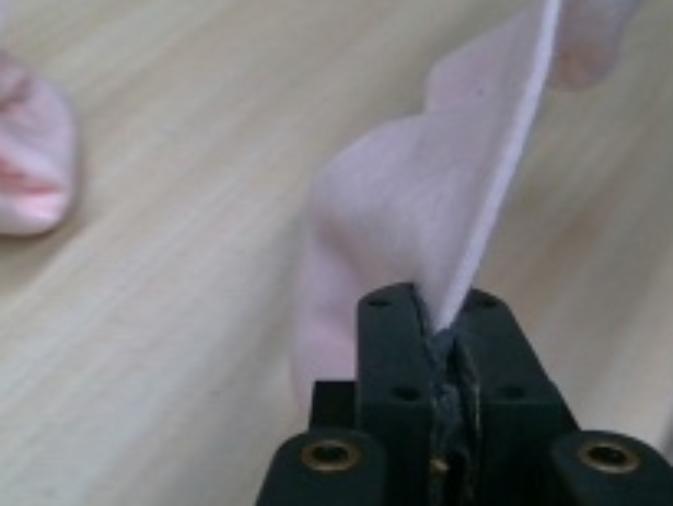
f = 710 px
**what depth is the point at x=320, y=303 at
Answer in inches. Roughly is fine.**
Looks like 7 inches.

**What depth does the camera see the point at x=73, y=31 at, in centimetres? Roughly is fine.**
Approximately 24 centimetres.

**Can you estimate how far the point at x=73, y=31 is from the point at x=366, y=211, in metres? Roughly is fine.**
Best guess: 0.15 metres.

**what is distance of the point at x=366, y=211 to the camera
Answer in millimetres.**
About 146 millimetres.

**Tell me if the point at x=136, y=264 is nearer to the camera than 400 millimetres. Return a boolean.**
True

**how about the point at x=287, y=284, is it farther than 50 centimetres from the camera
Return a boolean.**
False

